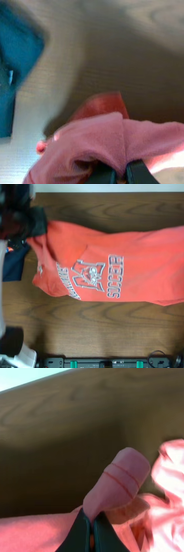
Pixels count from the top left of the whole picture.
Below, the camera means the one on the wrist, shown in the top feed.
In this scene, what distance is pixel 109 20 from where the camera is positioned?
1.464 feet

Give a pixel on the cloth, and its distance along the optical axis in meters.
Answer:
(108, 140), 0.088 meters

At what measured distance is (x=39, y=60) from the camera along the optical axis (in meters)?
0.424

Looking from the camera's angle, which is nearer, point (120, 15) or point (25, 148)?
point (25, 148)

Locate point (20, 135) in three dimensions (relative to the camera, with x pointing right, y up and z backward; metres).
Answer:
(-0.161, -0.099, -0.409)

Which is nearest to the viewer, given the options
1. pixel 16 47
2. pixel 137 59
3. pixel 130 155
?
pixel 130 155

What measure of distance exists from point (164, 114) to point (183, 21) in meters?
0.294

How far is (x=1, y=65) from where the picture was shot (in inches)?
12.64

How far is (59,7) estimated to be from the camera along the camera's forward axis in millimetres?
436

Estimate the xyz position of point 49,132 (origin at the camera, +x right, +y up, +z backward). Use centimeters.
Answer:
(-9.7, -9.5, -41.6)

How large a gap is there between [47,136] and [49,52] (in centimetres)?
20.2

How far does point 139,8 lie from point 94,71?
0.226 meters

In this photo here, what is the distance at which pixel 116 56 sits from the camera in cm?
44.2

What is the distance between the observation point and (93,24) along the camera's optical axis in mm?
442

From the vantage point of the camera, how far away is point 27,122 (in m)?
0.413

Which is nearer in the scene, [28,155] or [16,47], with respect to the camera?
[16,47]

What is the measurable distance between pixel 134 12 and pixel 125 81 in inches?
7.80

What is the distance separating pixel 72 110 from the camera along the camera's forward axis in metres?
0.424
